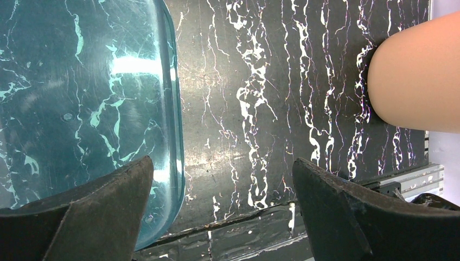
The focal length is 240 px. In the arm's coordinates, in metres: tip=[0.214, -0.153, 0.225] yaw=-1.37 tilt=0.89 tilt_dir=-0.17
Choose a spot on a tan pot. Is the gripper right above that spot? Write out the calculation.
Tan pot: pixel (414, 67)
Spot straight below the gripper: (164, 136)
Offset right in the image ≈ 0.414 m
Offset up in the image ≈ 0.115 m
Image right, in the arm's axes = (cos(yaw), sin(yaw)) = (cos(-1.37), sin(-1.37)) = (0.199, -0.980)
Image up, in the arm's axes = (-sin(yaw), cos(yaw)) = (0.980, 0.199)
Move = offset right × image right + offset up × image up = 0.414 × (0.199, -0.980) + 0.115 × (0.980, 0.199) = (0.195, -0.383) m
New position = tip + move = (0.214, -0.153) + (0.195, -0.383) = (0.409, -0.536) m
Distance to move = √(0.195² + (-0.383)²) = 0.430 m
Lined up (within 0.02 m)? 0.430 ≥ 0.02, so no
